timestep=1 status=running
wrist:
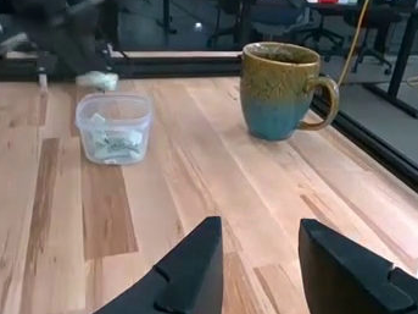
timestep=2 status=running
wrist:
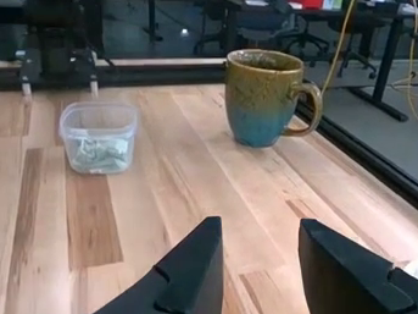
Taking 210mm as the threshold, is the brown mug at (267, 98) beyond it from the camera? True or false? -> true
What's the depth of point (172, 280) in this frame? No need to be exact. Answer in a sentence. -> The distance between the camera and point (172, 280) comes out to 70mm.
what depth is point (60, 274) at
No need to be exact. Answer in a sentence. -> Point (60, 274) has a depth from the camera of 317mm.
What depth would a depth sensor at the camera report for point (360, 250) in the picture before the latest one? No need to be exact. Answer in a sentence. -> In camera coordinates, point (360, 250) in the picture before the latest one has a depth of 82mm.
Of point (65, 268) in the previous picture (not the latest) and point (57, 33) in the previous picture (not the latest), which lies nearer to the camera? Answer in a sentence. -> In the depth comparison of point (65, 268) in the previous picture (not the latest) and point (57, 33) in the previous picture (not the latest), the closer one is point (65, 268) in the previous picture (not the latest).
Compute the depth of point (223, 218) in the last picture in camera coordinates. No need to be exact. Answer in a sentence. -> The distance between the lens and point (223, 218) in the last picture is 395mm.
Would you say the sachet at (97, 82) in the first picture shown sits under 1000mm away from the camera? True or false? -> true
